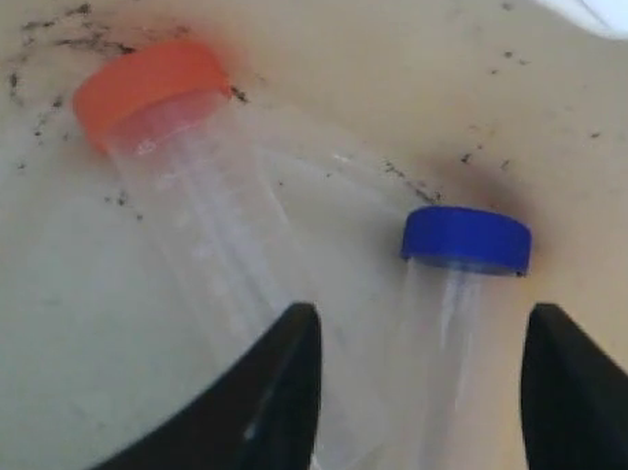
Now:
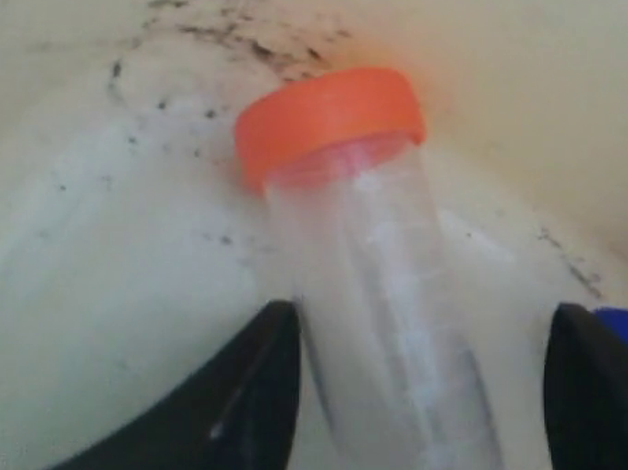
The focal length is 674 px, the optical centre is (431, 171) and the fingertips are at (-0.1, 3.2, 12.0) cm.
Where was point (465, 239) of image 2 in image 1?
[326, 179]
